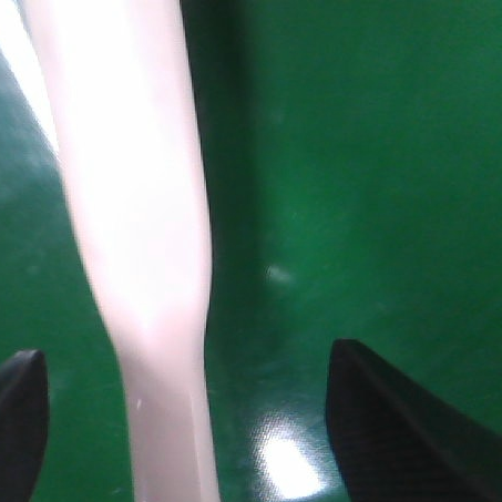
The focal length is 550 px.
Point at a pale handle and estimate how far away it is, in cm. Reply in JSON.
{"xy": [112, 55], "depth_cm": 14.3}
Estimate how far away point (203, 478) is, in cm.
16.2
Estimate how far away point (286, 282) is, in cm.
21.4
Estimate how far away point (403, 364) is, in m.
0.218
